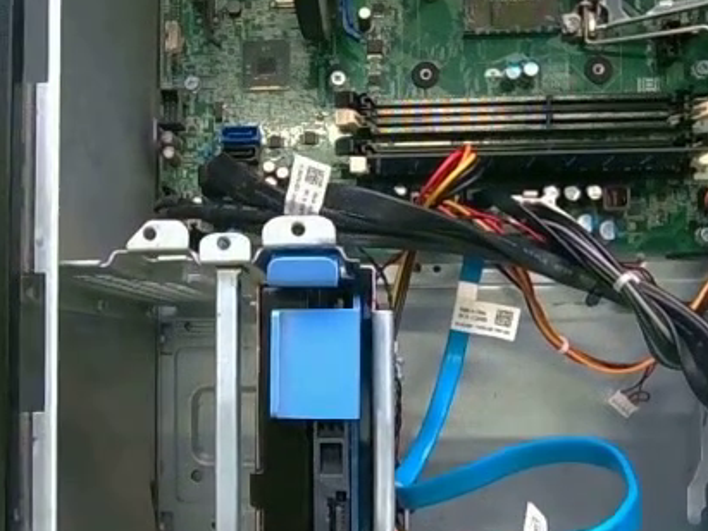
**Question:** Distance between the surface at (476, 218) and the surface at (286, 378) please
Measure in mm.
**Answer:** 119

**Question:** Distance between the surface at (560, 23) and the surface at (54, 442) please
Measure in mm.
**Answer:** 271

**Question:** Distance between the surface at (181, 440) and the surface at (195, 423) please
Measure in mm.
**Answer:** 10

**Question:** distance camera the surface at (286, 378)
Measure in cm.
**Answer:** 15.9

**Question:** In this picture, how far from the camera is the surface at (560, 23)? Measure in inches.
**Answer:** 12.4

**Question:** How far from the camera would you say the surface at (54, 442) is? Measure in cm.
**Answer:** 15.0

